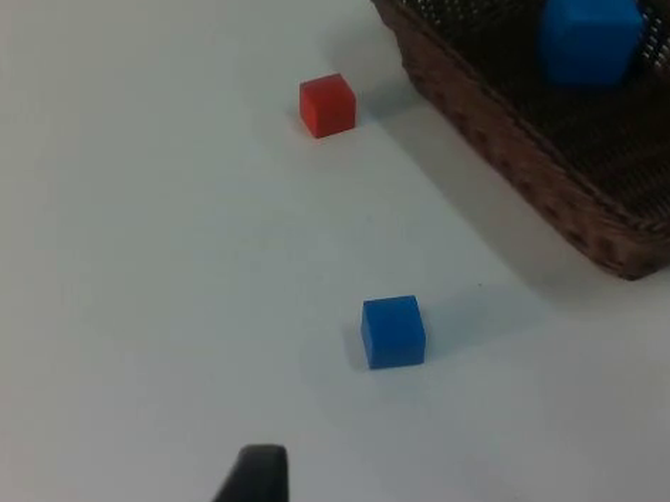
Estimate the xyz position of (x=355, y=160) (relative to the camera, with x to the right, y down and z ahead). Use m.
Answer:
(0.014, -0.059, 0.573)

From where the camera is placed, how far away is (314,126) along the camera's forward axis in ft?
1.905

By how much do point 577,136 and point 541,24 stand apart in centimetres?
8.4

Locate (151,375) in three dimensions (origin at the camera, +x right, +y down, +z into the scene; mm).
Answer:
(-98, 66, 462)

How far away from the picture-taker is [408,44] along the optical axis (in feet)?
1.875

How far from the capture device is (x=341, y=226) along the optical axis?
1.755ft

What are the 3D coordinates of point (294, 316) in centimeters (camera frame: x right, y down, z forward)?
(-2.3, 3.7, 48.8)

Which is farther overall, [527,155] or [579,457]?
[527,155]

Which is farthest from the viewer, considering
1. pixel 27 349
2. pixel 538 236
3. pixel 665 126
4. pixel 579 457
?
pixel 665 126

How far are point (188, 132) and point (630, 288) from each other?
0.983ft

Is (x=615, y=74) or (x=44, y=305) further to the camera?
(x=615, y=74)

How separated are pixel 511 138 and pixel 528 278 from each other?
0.267 ft

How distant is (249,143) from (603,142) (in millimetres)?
230

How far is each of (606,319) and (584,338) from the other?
0.063 ft

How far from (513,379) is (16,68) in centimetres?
41.9

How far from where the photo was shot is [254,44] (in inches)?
25.81

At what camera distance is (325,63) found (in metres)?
0.642

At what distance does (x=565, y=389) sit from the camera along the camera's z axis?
45.9 centimetres

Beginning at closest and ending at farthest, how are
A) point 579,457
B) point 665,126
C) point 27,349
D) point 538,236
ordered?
point 579,457, point 27,349, point 538,236, point 665,126

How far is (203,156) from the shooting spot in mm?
575

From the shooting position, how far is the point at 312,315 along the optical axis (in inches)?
19.26

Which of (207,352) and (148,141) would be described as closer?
(207,352)

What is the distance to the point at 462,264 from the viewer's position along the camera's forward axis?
0.515m
